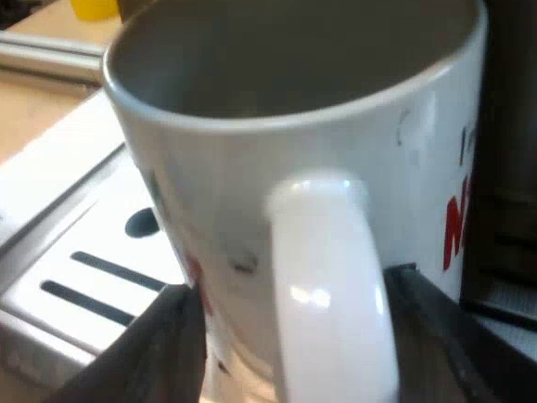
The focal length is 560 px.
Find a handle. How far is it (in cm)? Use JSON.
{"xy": [332, 309], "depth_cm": 8.6}
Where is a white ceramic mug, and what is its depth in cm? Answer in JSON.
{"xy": [344, 156], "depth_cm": 10.2}
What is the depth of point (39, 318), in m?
0.202
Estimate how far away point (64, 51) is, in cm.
46.0
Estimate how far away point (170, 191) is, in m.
0.119
